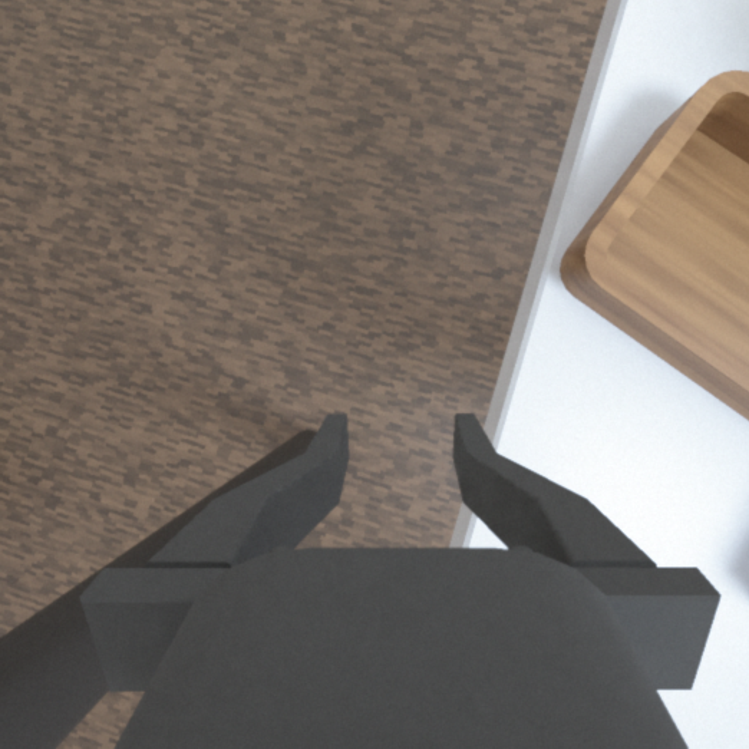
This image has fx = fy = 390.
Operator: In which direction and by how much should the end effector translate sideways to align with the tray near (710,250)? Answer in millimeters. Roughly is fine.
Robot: right by 114
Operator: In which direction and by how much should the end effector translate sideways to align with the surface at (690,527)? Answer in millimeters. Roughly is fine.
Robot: right by 110
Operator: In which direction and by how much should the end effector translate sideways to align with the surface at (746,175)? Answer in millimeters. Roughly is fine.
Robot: right by 127
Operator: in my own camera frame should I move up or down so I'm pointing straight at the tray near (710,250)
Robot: up
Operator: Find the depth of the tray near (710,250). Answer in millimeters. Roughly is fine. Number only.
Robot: 145
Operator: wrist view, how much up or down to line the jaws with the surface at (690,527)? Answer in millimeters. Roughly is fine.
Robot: down by 47
